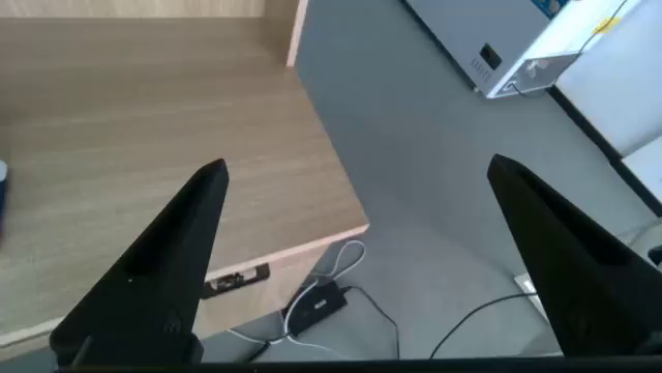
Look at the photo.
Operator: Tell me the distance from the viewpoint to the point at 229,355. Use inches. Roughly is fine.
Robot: I'd say 40 inches.
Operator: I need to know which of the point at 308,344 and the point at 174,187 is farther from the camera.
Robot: The point at 308,344 is further away.
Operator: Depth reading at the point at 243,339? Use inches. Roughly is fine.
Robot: The depth is 41 inches.
